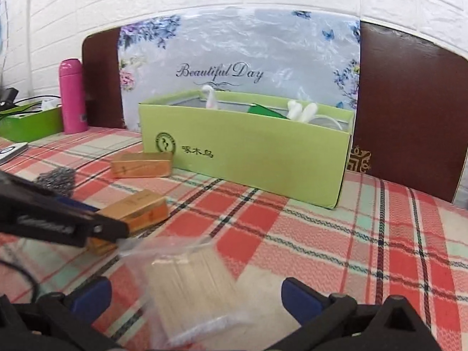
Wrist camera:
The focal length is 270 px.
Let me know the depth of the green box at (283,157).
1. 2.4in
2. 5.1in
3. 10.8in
3.
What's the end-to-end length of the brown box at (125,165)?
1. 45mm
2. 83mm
2.
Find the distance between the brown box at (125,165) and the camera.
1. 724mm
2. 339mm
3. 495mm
2.
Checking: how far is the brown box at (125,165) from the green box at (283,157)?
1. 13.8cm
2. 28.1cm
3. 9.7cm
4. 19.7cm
4.
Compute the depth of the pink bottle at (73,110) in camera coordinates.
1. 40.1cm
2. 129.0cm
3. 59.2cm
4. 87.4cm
3.
